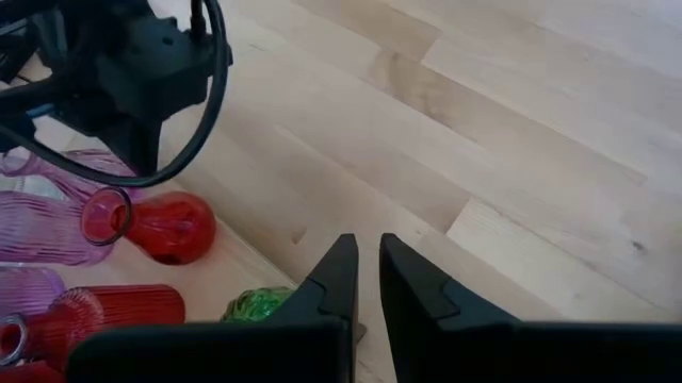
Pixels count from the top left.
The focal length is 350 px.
[request] Ignoring left-right and up-down, how far ahead of the fingers along the gripper's axis is the ribbed pink vase seen at (41, 237), in cm? Leave out the unit.
[reply] 17.6
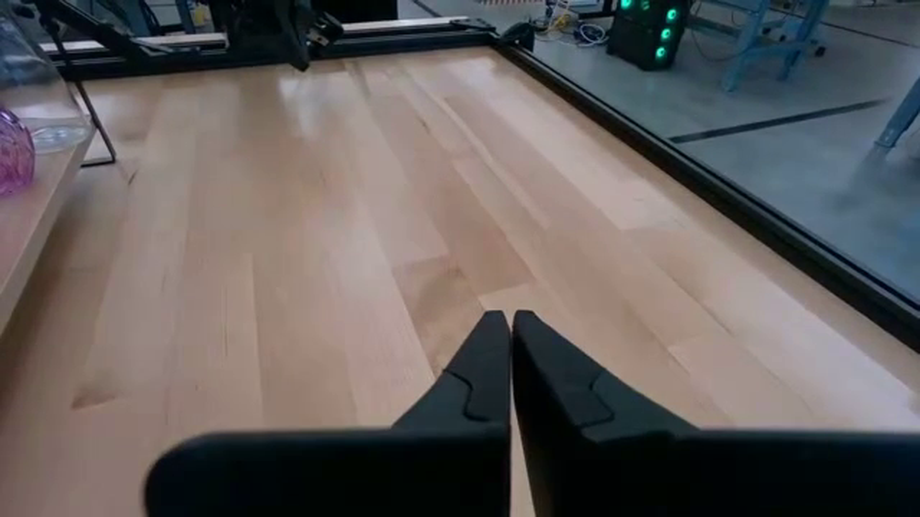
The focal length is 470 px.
[request] Ignoring left-right and up-down, how far ahead of the fingers along the gripper's axis is the ribbed pink vase seen at (23, 151), in cm? Leave out the unit.
[reply] 22.7
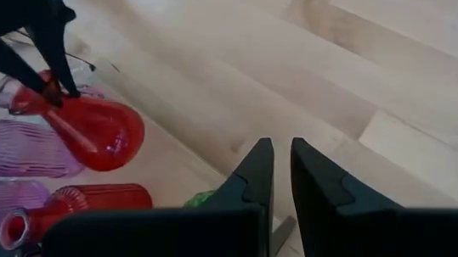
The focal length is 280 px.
[request] Ignoring left-right and up-down, how far ahead of the fingers along the gripper's axis is the ribbed pink vase seen at (28, 152), in cm? Leave out the unit.
[reply] 16.9
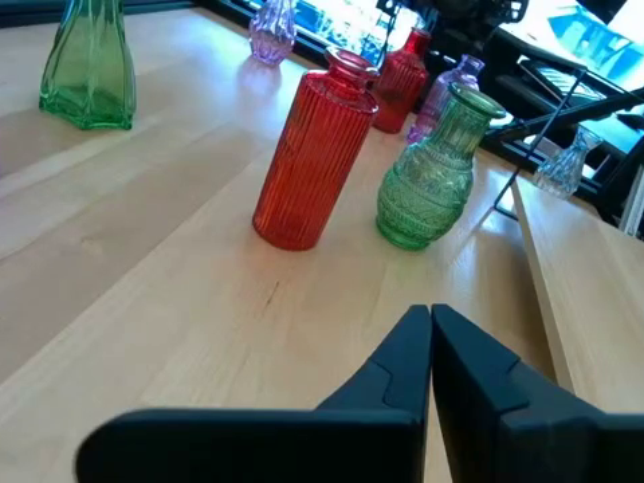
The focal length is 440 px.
[request] Ignoring left-right and up-down, how far ahead of the fingers along the gripper's axis is the red vase seen at (333, 112), in cm? Leave out the unit.
[reply] 17.2
